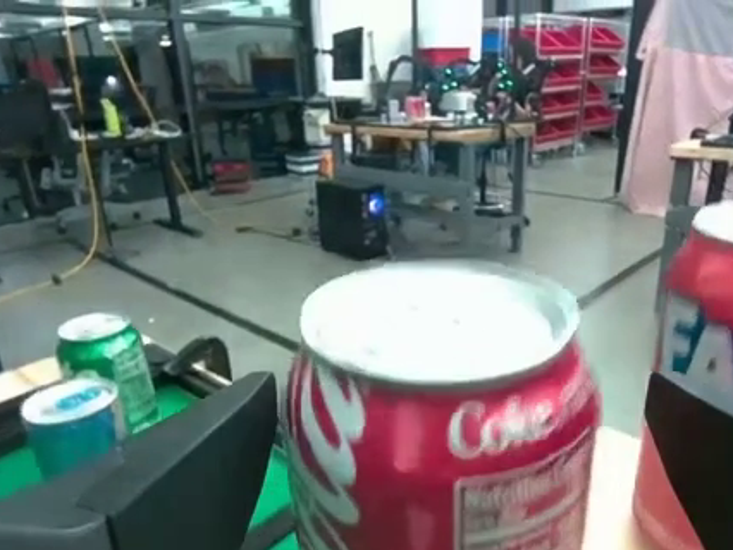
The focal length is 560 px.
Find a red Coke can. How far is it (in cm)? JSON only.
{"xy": [443, 449], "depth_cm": 8.8}
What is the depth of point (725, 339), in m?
0.159
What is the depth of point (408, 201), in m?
3.840
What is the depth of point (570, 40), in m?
5.251
